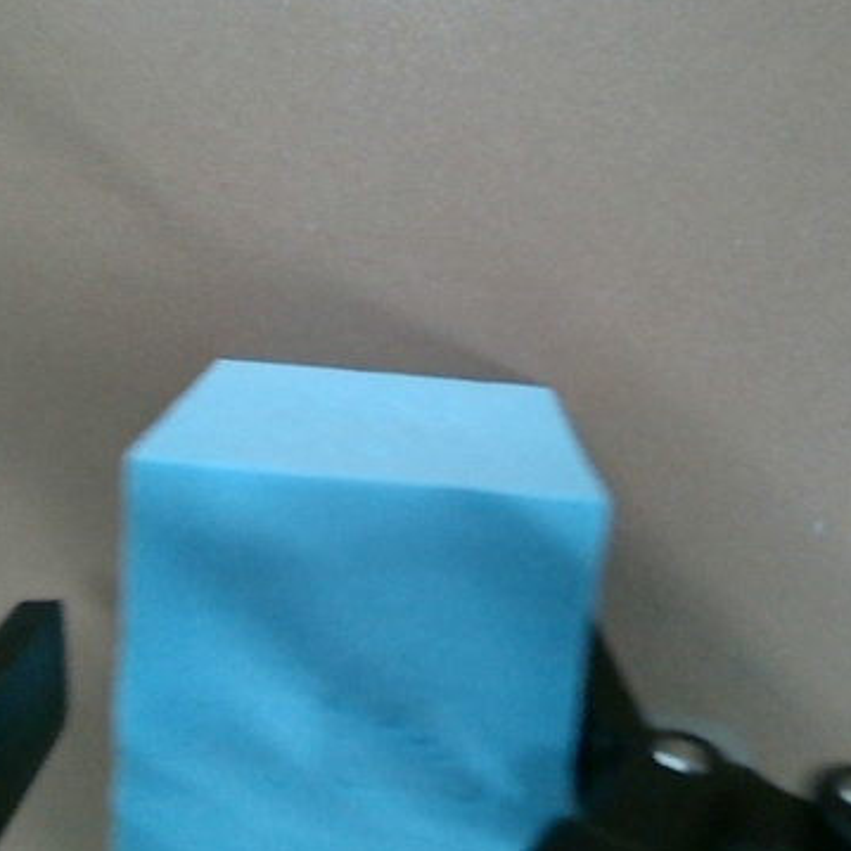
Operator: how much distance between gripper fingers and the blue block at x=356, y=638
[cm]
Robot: 5 cm
